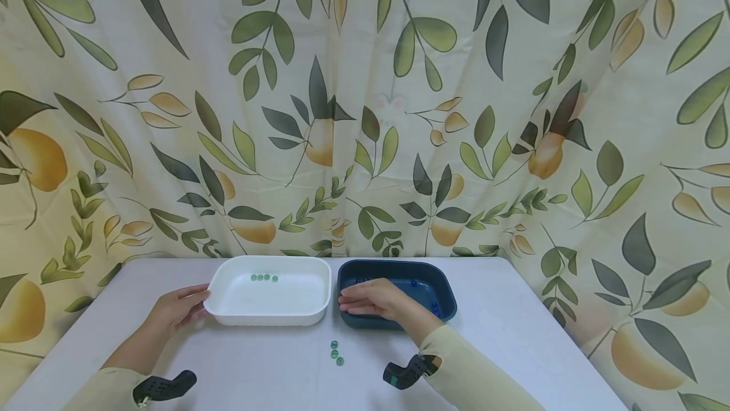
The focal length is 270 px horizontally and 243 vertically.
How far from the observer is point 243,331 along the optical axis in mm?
534

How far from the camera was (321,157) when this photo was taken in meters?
0.576

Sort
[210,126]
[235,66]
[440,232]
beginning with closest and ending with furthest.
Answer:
[235,66], [210,126], [440,232]

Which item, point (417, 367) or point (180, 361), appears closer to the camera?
point (417, 367)

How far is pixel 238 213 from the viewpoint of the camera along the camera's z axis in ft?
2.008

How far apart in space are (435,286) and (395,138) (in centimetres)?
37.9

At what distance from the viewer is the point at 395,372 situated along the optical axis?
37.5cm

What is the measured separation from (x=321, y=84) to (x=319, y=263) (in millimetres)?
433

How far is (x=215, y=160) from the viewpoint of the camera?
1.742 ft

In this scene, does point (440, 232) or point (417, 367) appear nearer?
point (417, 367)

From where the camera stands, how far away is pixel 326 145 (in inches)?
22.30

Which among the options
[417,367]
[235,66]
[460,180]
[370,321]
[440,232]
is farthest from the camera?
[440,232]

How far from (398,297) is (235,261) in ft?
1.283

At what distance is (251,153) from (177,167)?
0.573ft

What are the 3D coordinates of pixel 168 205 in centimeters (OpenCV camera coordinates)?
(-38.0, 0.0, 56.2)

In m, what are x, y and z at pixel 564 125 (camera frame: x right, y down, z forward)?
(0.443, -0.188, 0.575)

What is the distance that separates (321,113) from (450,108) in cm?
23.6

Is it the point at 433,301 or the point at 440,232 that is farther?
the point at 440,232

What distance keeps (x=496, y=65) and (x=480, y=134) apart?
0.137m

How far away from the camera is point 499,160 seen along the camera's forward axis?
56.8cm

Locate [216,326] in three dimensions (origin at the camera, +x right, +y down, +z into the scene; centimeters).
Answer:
(-27.0, 26.3, 53.7)

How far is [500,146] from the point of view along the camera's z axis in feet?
1.823

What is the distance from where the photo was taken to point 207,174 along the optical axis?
56.0 centimetres
